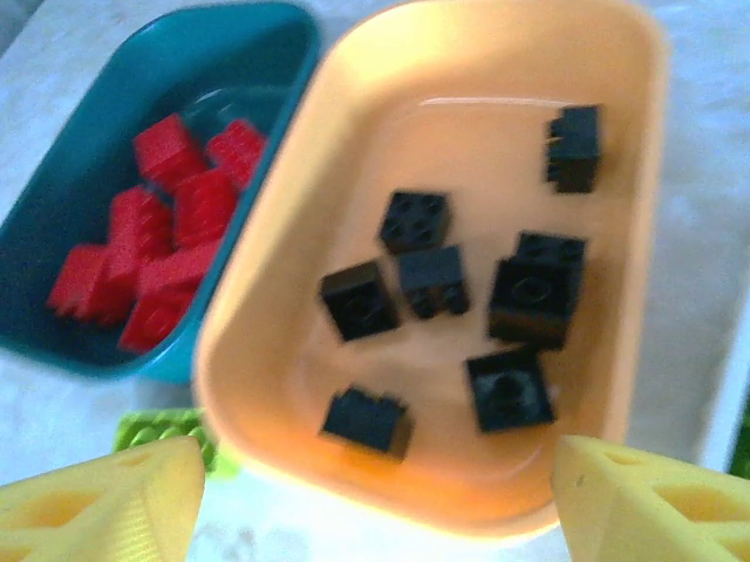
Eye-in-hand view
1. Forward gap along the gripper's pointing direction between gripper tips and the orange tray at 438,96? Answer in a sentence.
The approach-axis offset between the TCP and the orange tray at 438,96 is 237 millimetres.
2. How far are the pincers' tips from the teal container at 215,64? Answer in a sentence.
The distance from the fingertips to the teal container at 215,64 is 335 millimetres.
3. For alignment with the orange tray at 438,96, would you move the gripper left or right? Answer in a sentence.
Compared with the jaws, the orange tray at 438,96 is off to the right.
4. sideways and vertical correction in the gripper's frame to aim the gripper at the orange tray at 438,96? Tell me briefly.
The gripper should go 40 millimetres right and 54 millimetres up.
